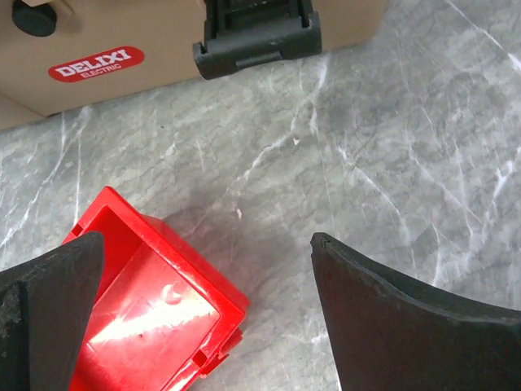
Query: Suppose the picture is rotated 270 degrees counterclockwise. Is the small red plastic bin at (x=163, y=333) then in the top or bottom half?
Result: top
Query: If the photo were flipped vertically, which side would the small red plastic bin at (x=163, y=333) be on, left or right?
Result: left
